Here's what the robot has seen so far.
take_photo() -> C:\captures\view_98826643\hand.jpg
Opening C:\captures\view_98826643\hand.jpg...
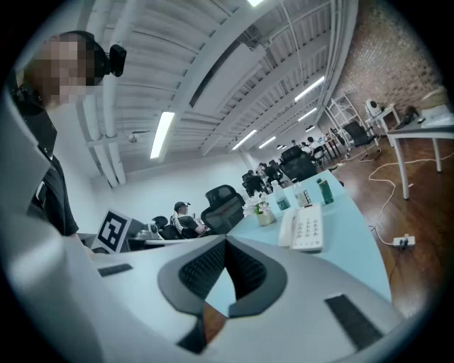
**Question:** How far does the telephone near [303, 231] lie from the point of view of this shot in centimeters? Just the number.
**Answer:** 31.4

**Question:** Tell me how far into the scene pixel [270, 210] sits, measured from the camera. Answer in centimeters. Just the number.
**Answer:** 60.0

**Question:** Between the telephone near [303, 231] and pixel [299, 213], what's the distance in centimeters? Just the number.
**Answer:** 10.3

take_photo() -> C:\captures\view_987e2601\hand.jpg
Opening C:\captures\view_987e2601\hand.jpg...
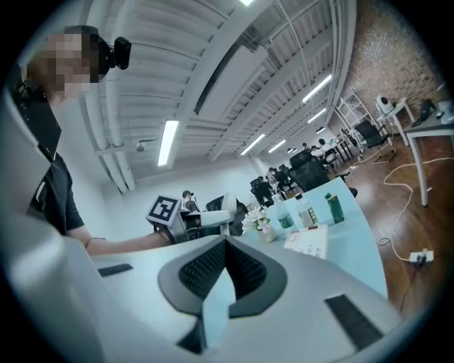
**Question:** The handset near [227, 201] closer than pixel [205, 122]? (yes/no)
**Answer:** Yes.

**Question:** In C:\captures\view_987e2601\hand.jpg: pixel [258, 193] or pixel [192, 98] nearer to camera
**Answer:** pixel [192, 98]

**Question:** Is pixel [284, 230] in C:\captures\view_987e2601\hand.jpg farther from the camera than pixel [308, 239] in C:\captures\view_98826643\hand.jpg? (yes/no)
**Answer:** Yes.

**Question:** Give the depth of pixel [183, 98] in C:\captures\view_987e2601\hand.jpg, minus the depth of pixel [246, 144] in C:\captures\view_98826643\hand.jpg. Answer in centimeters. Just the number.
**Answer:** -319.7

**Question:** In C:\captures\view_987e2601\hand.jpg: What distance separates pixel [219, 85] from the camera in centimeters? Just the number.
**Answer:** 136.4

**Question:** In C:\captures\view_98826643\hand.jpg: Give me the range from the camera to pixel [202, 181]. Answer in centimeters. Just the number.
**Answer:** 330.2

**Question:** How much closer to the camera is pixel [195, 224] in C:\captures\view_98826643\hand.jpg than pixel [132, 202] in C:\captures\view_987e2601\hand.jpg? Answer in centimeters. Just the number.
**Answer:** 44.7

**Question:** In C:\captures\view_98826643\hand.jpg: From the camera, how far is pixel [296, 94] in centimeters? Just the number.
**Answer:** 268.7

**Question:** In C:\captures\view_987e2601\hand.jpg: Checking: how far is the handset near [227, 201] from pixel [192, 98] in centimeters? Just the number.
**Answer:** 184.7

